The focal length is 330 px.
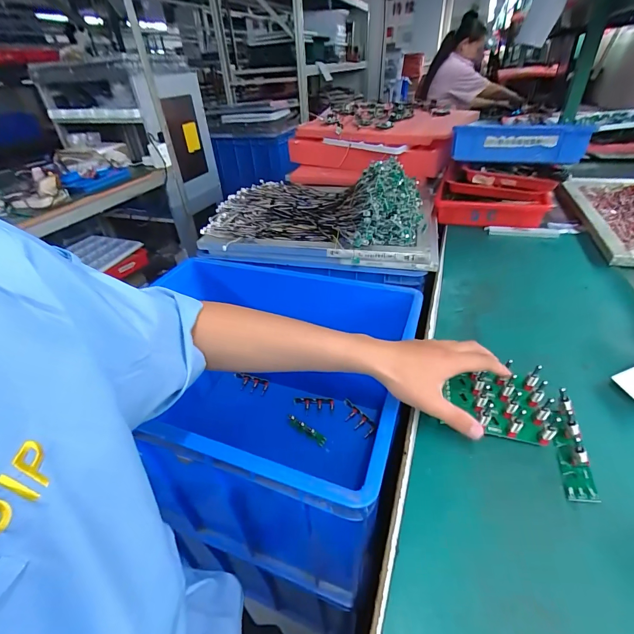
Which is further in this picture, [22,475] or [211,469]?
[211,469]

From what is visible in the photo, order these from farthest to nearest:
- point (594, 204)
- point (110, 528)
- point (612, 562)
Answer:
point (594, 204) > point (612, 562) > point (110, 528)

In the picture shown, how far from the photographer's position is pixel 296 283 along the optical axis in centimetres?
71.3

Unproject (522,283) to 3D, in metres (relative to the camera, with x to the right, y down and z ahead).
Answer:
(0.365, -0.059, 0.593)

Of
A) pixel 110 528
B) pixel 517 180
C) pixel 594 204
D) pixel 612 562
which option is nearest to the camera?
pixel 110 528

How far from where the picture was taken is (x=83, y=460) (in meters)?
0.197

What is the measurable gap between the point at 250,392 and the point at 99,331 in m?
0.752

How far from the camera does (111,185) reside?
1298mm

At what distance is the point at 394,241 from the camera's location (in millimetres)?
703

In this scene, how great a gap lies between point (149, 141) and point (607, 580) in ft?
5.799

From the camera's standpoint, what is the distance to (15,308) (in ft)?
0.576

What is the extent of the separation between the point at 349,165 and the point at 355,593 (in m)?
1.084

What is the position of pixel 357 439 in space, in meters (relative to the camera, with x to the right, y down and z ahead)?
(0.098, 0.292, 0.800)

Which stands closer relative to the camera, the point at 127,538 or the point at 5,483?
the point at 5,483

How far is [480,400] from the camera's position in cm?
38.4

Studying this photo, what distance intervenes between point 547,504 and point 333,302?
46.9 cm

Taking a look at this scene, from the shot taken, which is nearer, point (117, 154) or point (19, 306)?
point (19, 306)

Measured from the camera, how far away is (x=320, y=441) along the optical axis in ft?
2.567

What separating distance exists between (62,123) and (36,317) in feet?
6.660

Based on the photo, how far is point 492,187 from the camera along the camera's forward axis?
78.4 cm

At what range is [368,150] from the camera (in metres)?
1.025

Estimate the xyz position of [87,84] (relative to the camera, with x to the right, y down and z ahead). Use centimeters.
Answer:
(-105.4, -107.2, 153.6)

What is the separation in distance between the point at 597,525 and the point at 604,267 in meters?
0.516
